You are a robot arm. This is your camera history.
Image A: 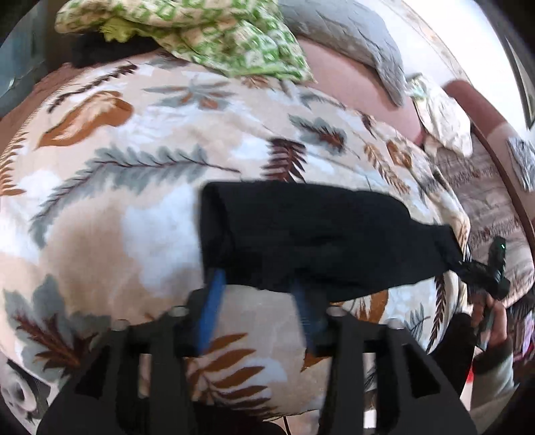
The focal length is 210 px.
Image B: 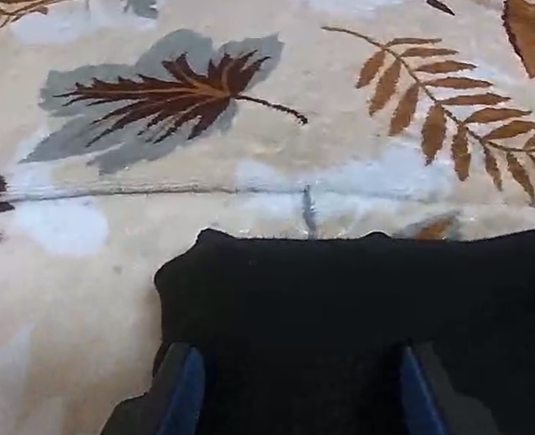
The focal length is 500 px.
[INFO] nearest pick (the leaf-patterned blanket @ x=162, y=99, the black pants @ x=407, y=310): The black pants.
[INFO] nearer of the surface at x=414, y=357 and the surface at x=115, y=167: The surface at x=414, y=357.
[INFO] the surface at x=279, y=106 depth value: 26.7 centimeters.
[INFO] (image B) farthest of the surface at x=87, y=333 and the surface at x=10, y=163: The surface at x=10, y=163.
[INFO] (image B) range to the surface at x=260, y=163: 23.4 centimeters.
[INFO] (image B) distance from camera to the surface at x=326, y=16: 33.5 centimeters.
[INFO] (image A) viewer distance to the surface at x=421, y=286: 25.0 centimeters.
